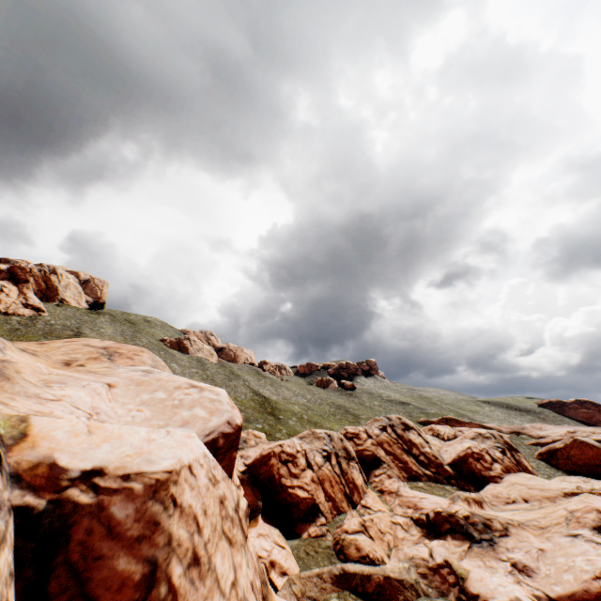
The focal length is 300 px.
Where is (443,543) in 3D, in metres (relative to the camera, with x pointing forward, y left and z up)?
(27.05, -12.89, -21.85)

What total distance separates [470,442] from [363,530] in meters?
27.9

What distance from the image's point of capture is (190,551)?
24.7 feet

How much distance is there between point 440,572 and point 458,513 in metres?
7.64

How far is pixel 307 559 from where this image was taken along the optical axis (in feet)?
81.6

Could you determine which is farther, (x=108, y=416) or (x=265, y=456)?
(x=265, y=456)

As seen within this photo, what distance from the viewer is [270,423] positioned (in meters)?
54.8

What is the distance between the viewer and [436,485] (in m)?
40.2

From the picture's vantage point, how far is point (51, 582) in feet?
19.2

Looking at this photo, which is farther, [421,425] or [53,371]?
[421,425]

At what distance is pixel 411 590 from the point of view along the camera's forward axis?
73.4 ft

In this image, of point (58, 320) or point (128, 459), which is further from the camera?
point (58, 320)

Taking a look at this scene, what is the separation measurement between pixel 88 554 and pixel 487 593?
28.0 m

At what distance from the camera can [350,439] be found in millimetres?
45938

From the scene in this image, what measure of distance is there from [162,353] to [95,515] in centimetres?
7854

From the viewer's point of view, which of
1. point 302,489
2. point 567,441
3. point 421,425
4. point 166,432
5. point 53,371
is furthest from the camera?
point 421,425

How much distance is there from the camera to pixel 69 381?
14.1 m

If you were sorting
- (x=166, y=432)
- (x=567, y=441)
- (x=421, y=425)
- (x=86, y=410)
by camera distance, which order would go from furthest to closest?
(x=421, y=425) > (x=567, y=441) > (x=86, y=410) > (x=166, y=432)

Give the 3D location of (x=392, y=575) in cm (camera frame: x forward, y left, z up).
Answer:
(2289, -705, -2092)

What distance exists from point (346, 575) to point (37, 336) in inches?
2802

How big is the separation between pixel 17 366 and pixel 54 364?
11.0ft

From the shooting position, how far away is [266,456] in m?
31.5

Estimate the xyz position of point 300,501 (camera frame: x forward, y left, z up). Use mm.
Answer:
(29438, -46, -19732)
